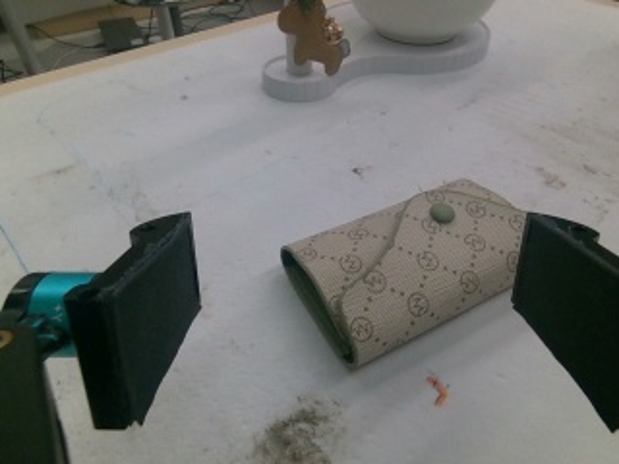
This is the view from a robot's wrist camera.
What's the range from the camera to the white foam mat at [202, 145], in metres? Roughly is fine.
The white foam mat at [202, 145] sits about 0.27 m away.
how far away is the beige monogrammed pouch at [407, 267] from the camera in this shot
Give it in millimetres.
The depth is 159 mm.
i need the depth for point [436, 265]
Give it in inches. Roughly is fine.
Approximately 6 in.
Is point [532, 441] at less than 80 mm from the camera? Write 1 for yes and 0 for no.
0
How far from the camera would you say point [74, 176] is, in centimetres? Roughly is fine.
Estimated at 25 cm.
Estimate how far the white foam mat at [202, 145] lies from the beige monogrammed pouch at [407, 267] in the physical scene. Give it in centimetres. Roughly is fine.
Straight line: 17 cm.
